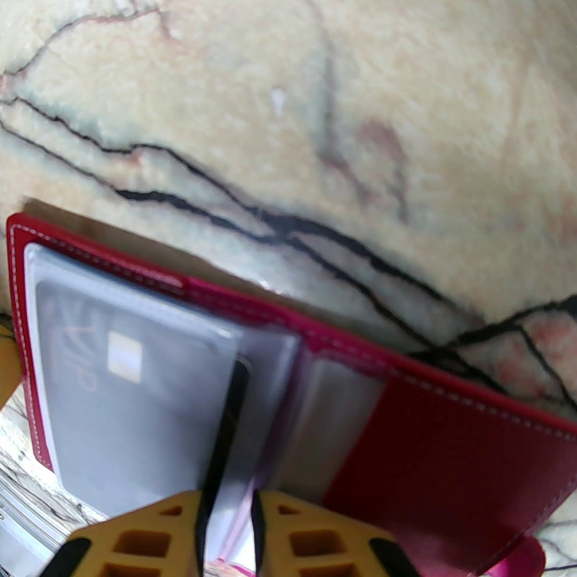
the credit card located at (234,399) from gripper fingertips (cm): 2.9
